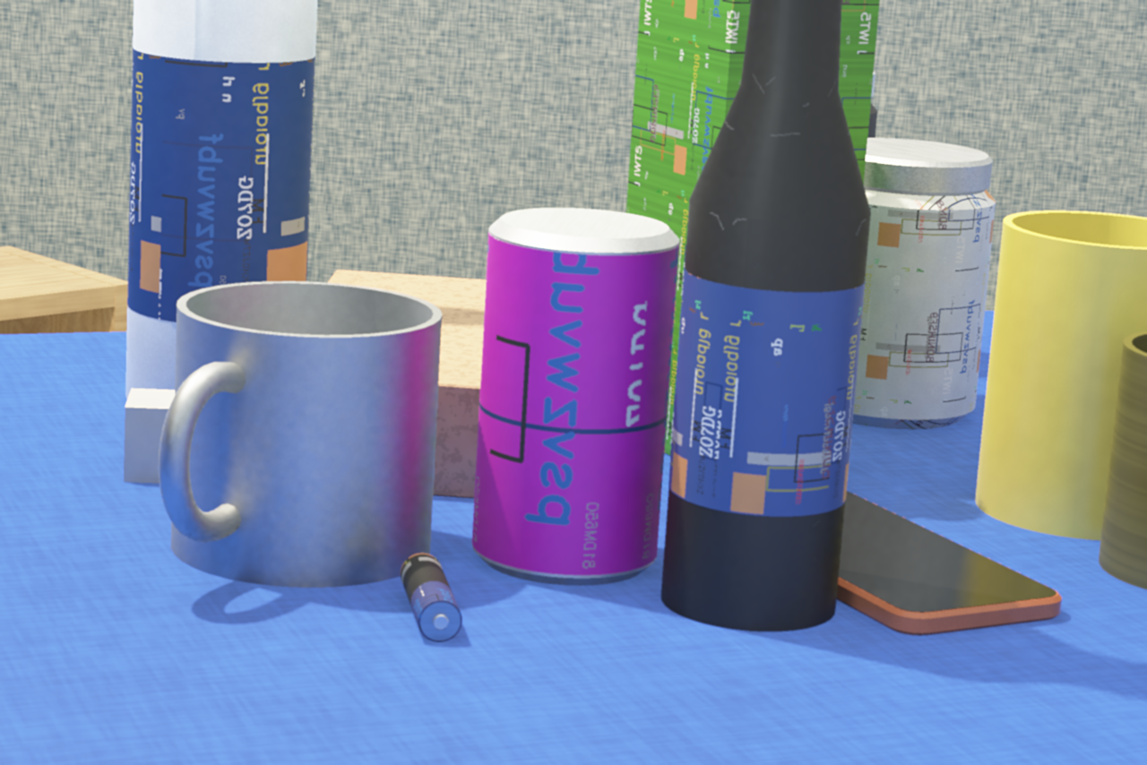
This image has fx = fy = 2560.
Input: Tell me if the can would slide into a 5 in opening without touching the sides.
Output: yes
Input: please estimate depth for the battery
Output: 32.3 in
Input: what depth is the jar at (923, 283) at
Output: 43.8 in
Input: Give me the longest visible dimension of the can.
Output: 5.2 in
